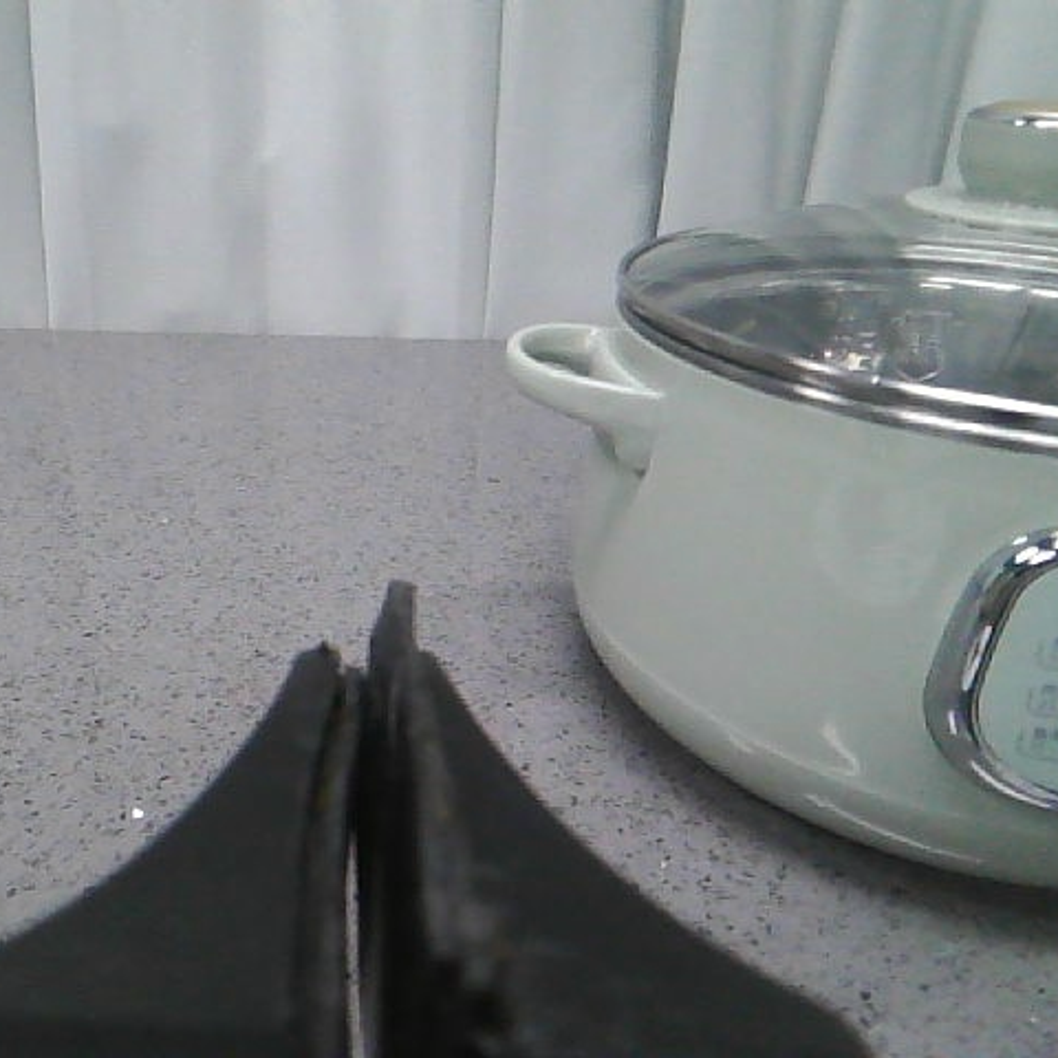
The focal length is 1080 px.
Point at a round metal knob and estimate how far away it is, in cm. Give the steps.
Pixel: (1021, 144)
Endpoints: (1020, 102), (1020, 203)
Span in the image = 203 - 102 = 101 px
Real span: about 2.8 cm
Depth = focal length * real span / span in the image = 1080 * 2.8 / 101 = 29.9 cm
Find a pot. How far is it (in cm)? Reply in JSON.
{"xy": [829, 395], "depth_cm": 26.4}
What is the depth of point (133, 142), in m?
0.743
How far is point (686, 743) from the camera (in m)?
0.327
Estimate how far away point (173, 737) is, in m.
0.357
